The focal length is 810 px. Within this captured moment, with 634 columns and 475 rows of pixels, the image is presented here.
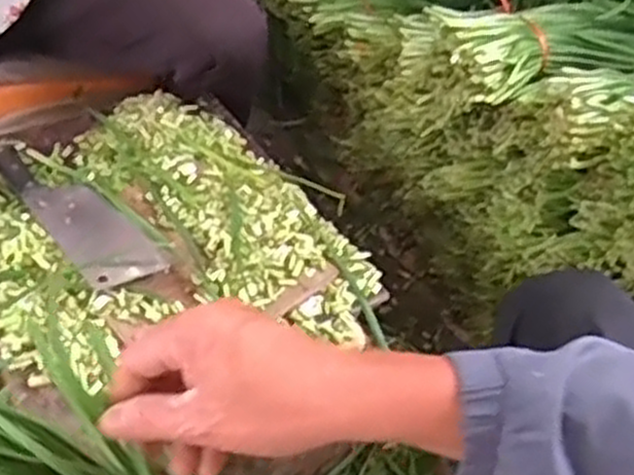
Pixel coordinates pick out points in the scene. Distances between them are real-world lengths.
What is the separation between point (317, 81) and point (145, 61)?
0.392 metres

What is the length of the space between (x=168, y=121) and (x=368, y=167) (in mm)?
385

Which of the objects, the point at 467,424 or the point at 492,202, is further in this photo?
the point at 492,202

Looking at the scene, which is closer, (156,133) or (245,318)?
(245,318)

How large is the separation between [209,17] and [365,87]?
0.295 meters

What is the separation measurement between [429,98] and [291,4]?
45.0cm

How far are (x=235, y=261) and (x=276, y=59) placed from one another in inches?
26.85

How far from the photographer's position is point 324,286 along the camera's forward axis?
860mm

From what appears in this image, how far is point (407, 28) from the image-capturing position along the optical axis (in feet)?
3.750

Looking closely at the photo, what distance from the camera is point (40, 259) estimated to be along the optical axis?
0.827 m

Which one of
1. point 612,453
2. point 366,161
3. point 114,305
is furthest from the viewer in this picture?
point 366,161

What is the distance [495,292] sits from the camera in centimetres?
107.2

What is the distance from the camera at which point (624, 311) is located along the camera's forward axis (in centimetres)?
65.0

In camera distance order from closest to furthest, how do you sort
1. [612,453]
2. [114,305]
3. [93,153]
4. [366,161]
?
1. [612,453]
2. [114,305]
3. [93,153]
4. [366,161]

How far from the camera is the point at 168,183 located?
37.03 inches

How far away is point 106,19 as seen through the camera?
1069 millimetres

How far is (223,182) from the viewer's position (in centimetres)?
95.0

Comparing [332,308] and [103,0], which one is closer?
[332,308]

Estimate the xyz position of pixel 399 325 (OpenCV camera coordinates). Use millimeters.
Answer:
(124, 132, 1215)

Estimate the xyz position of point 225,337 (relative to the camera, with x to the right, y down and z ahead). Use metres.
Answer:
(-0.045, 0.050, 0.406)

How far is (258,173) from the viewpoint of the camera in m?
0.978

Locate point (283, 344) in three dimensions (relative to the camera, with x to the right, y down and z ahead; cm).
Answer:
(-1.7, 5.3, 40.5)

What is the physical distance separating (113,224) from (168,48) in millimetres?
318
